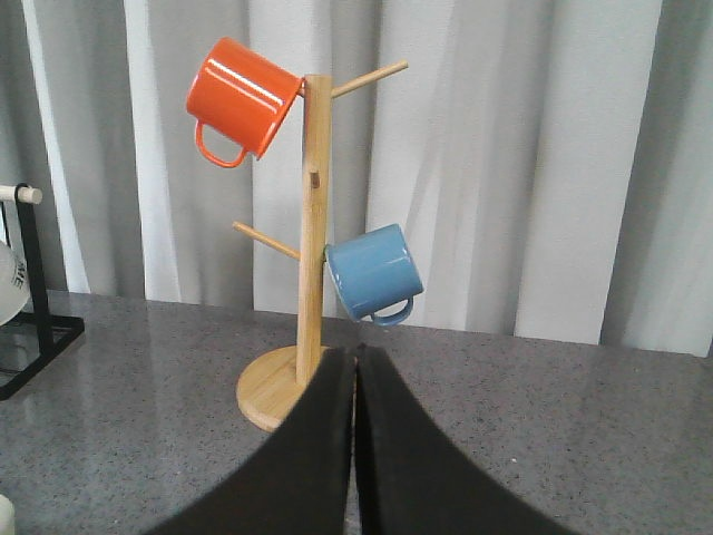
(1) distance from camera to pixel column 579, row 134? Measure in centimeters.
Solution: 55.2 cm
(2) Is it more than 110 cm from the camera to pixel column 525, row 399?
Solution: no
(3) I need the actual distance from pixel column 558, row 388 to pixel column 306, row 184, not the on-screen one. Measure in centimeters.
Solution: 33.0 cm
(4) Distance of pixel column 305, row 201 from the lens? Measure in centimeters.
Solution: 45.5 cm
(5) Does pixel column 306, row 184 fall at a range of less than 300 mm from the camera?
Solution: no
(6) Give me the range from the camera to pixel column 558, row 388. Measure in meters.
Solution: 0.557 m
